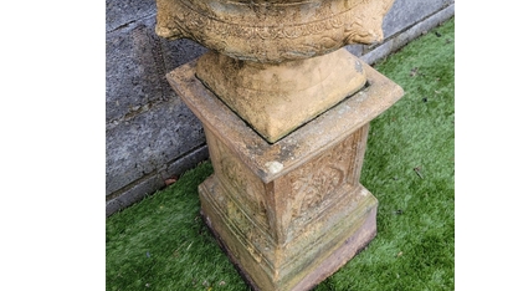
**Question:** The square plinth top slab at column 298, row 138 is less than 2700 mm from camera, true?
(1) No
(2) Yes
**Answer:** (2)

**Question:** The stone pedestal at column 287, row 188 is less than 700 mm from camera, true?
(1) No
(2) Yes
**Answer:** (1)

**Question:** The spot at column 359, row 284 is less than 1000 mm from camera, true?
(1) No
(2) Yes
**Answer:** (1)

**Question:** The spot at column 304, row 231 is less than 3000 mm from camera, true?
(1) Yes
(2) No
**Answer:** (1)

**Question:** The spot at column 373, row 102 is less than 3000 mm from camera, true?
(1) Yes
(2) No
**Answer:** (1)

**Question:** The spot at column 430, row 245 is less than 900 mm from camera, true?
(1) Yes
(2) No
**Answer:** (2)

